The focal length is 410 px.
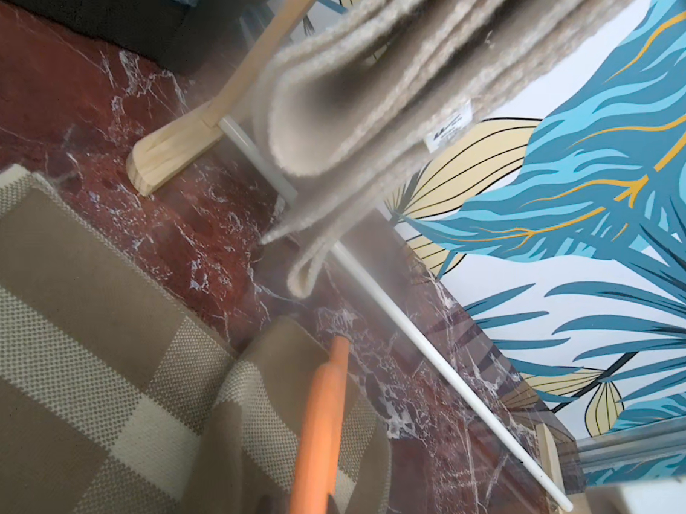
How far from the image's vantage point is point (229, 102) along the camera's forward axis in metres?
0.333

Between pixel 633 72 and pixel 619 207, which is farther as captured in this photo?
pixel 619 207

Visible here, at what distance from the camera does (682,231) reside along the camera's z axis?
0.541 meters

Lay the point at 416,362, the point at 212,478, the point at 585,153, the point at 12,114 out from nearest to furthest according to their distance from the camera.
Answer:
1. the point at 212,478
2. the point at 12,114
3. the point at 416,362
4. the point at 585,153

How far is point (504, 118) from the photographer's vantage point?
49.6 centimetres

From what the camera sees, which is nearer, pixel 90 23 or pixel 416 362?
pixel 90 23

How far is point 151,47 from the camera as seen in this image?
0.326m

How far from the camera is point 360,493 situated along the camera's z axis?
0.897 ft

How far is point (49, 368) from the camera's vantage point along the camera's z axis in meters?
0.172

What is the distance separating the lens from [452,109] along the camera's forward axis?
0.550 feet

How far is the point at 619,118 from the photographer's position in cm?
48.3

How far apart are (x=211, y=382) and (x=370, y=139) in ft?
0.523

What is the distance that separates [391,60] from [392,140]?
2.9cm

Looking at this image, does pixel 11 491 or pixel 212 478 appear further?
pixel 212 478

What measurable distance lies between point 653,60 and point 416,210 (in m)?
0.266

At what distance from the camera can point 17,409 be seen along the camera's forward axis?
15.6cm

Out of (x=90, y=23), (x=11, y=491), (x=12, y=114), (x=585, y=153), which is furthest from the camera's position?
(x=585, y=153)

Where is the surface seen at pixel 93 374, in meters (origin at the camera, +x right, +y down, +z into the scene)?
(-0.125, 0.055, 0.186)

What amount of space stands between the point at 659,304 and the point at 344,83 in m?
0.601

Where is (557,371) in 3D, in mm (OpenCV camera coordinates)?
(334, 173, 686)

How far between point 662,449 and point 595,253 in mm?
363

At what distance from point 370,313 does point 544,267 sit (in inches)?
11.72

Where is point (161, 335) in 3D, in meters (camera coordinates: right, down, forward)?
(-0.107, 0.043, 0.224)
